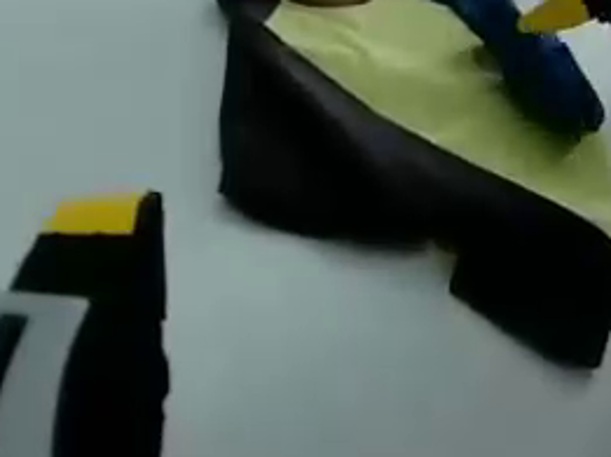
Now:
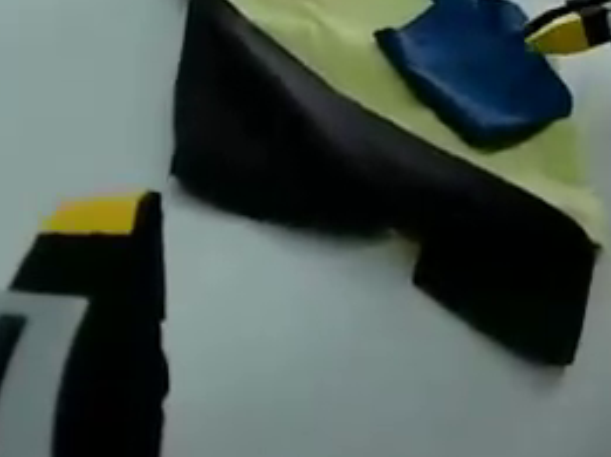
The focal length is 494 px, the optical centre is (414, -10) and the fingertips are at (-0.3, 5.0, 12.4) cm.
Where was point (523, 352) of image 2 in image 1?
[553, 356]
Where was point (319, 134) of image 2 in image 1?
[355, 152]
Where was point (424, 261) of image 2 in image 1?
[460, 271]
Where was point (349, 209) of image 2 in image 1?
[385, 223]
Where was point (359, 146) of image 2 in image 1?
[394, 162]
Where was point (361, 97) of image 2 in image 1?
[396, 116]
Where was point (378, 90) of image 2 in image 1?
[411, 108]
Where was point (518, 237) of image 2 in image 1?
[549, 247]
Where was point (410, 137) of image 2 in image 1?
[443, 152]
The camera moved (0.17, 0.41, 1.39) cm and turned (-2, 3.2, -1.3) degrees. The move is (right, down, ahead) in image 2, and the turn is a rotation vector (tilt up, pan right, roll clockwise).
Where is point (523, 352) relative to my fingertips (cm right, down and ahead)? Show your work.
Match in image 1: (553, 356)
Lens distortion: too large to triangulate
Estimated depth ≈ 19.5 cm
Right of the camera ≈ 5.5 cm
Down from the camera ≈ 18.2 cm
Offset = (right, down, depth) - fingertips = (5.5, 18.2, 19.5) - (-0.3, 5.0, 12.4) = (5.8, 13.2, 7.1) cm
Would closing now pinch that exact spot? no
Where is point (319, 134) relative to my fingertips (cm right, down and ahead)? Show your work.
Match in image 1: (355, 152)
Lens distortion: small
Without the rotation = (355, 152) rotated by (2, -3.2, 1.3) degrees = (324, 133)
Disparity in x = 324 - 319 = 5 px, too small to triangulate
Estimated depth ≈ 24.5 cm
Right of the camera ≈ -4.9 cm
Down from the camera ≈ 7.5 cm
Offset = (right, down, depth) - fingertips = (-4.9, 7.5, 24.5) - (-0.3, 5.0, 12.4) = (-4.6, 2.5, 12.1) cm
Would closing now pinch that exact spot? no
